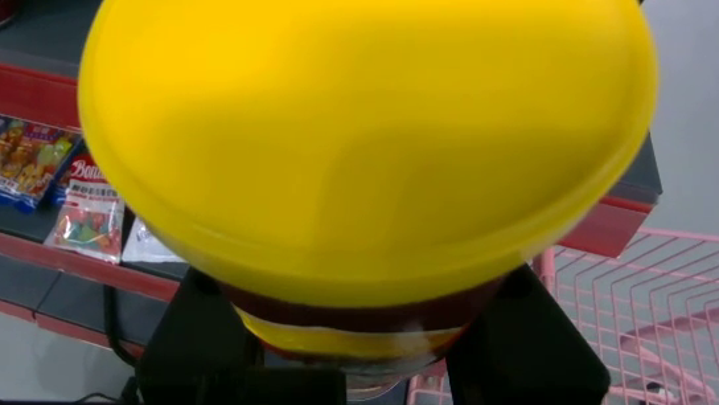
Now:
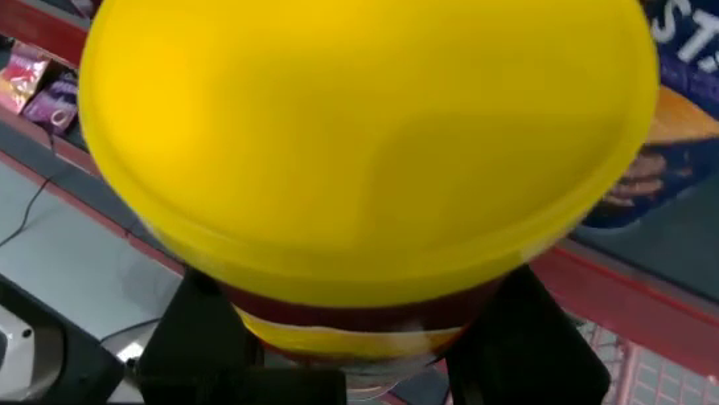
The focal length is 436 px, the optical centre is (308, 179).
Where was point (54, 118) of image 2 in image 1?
out of view
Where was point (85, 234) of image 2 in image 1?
out of view
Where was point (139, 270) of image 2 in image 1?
[55, 353]
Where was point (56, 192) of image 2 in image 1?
out of view
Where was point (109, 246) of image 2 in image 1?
[14, 335]
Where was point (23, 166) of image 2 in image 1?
out of view
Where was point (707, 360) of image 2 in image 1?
[593, 226]
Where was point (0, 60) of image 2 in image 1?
out of view
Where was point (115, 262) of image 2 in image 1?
[25, 351]
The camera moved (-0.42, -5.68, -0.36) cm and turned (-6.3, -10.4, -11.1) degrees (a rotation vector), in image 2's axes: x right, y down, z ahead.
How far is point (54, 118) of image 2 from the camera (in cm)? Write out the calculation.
In image 1: out of view, so can't triangulate
Depth ~ 81.9 cm
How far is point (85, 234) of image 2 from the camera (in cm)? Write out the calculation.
In image 1: out of view, so can't triangulate
Depth ~ 121.4 cm
